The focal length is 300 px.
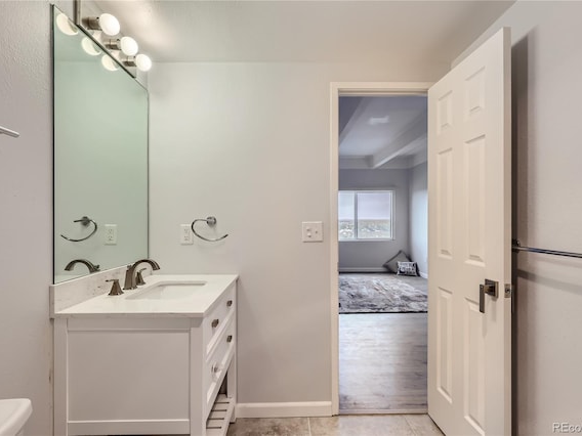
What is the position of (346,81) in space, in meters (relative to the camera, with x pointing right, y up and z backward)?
(0.36, 0.87, -1.90)

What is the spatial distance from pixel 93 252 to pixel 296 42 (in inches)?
60.5

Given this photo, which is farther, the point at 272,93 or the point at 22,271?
the point at 272,93

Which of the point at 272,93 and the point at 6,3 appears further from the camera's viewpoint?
the point at 272,93

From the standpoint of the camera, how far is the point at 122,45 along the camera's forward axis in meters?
1.49

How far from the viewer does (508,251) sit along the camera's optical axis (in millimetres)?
1270

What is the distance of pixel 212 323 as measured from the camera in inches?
51.8

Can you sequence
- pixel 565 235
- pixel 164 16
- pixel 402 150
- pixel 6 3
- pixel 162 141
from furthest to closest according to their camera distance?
1. pixel 402 150
2. pixel 162 141
3. pixel 164 16
4. pixel 565 235
5. pixel 6 3

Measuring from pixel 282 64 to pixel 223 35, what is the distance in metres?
0.41

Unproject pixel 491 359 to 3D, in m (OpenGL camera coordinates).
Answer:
(0.90, -0.64, -1.33)

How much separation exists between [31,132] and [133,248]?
0.82 metres

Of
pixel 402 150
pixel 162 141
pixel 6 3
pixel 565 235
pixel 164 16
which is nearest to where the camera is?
pixel 6 3

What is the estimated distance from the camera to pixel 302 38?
1.65 metres

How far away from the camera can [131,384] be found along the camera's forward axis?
1155 mm

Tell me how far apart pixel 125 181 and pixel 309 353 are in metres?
1.52

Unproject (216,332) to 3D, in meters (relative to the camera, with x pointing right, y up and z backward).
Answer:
(-0.35, -0.53, -1.39)

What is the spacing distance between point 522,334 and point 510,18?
148 centimetres

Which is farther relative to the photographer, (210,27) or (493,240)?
(210,27)

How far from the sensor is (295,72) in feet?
6.23

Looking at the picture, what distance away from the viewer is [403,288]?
5320mm

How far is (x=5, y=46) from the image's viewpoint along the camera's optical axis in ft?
3.17

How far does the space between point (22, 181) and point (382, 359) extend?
2.77 metres

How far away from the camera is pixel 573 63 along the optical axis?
112 centimetres
